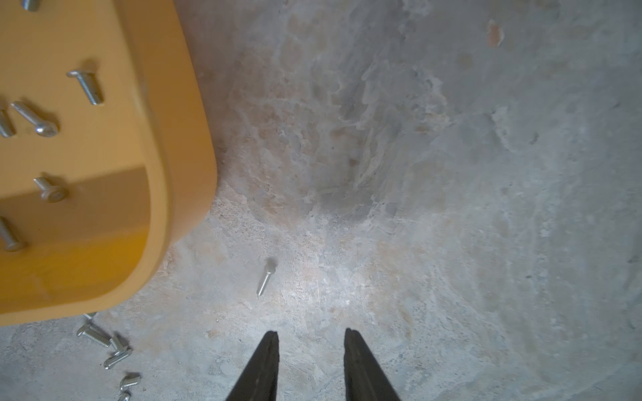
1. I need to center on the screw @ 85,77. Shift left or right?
left
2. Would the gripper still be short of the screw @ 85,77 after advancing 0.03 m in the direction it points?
yes
